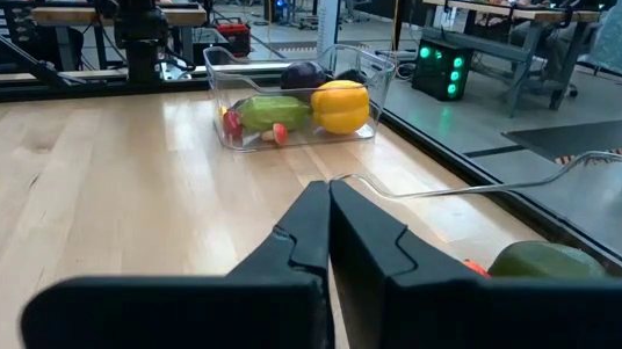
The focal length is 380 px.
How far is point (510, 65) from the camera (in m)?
4.322
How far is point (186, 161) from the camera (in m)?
0.468
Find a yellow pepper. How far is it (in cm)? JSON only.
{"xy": [341, 95], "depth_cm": 54.1}
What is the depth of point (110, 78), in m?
0.740
